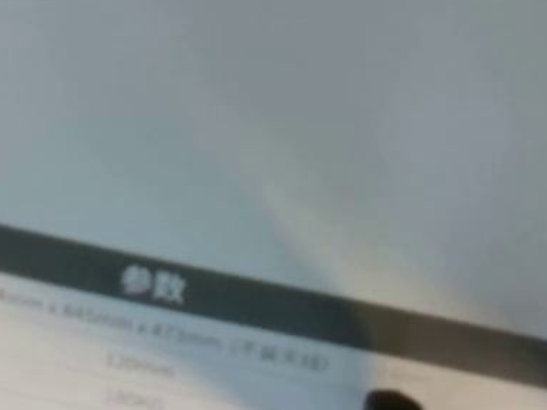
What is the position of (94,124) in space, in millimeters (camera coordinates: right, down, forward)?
(-24, -11, 114)

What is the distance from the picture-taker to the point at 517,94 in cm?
10.5

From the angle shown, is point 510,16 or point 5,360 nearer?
point 510,16

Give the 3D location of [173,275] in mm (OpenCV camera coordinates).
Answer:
(-14, 10, 120)

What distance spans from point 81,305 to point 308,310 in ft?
0.109

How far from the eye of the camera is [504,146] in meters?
0.107

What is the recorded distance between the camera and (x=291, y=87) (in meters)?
0.108

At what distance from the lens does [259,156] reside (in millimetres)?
112

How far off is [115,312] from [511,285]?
5.4 cm

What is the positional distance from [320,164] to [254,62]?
0.050ft

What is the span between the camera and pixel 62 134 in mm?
115

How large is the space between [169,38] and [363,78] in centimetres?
2.4

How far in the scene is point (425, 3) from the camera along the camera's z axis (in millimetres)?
102

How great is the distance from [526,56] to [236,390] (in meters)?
0.060

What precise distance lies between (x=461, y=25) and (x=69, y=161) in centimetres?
5.3

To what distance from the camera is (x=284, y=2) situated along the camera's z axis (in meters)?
0.105

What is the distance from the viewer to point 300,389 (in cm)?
12.4

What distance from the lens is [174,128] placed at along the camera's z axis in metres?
0.113

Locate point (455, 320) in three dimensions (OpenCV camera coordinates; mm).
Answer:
(24, 15, 116)

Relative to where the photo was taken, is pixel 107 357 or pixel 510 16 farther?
pixel 107 357
